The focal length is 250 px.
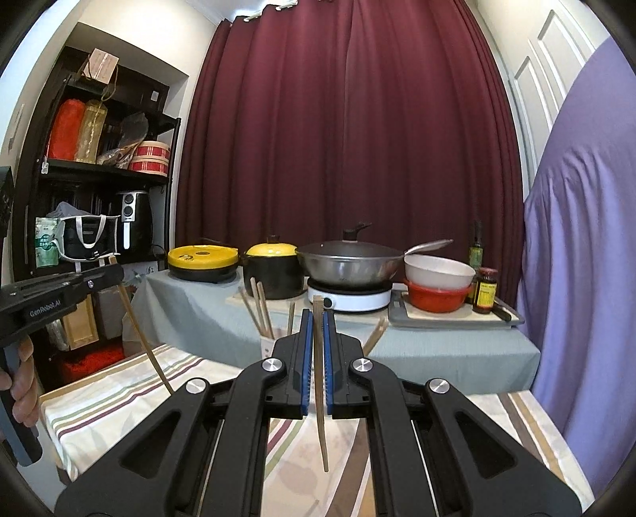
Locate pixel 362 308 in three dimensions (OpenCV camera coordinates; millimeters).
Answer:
(116, 136, 630)

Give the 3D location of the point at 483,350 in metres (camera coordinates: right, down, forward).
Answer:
(0.402, 0.227, 0.462)

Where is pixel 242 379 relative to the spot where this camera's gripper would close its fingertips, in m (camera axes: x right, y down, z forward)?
(-0.026, 0.004, -0.058)

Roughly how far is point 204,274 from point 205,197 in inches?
24.49

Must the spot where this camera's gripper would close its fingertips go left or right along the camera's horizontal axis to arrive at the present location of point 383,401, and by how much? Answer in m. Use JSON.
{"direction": "right", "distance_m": 0.018}

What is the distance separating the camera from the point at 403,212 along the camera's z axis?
1006 mm

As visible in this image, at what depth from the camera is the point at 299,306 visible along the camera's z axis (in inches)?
28.70

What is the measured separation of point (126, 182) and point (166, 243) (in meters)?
0.398

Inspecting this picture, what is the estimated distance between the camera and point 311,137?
41.79 inches

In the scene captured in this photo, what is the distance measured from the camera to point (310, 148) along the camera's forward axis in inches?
42.24

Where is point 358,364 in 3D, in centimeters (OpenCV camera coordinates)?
(1.4, 3.8, 7.9)

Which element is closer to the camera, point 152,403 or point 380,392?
point 380,392

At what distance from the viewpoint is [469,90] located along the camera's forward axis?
755 millimetres

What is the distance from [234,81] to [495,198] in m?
1.499

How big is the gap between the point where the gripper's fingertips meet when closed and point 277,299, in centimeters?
67.4

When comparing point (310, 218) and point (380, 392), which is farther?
point (310, 218)

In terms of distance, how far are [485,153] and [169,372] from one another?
129.8 centimetres

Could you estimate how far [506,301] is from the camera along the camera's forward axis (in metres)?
0.733

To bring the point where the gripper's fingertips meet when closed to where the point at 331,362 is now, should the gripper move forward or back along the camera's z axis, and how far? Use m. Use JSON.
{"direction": "back", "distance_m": 0.042}

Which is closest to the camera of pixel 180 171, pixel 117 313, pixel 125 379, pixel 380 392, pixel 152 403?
pixel 380 392

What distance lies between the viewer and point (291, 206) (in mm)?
1144

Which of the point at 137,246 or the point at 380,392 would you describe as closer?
the point at 380,392

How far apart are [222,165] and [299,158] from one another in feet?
1.483

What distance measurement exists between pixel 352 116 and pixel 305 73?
0.374m

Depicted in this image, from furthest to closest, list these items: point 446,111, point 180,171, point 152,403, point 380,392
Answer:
point 180,171 > point 446,111 > point 152,403 > point 380,392

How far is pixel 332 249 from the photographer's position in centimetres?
65.9

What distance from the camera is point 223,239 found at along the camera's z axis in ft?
4.142
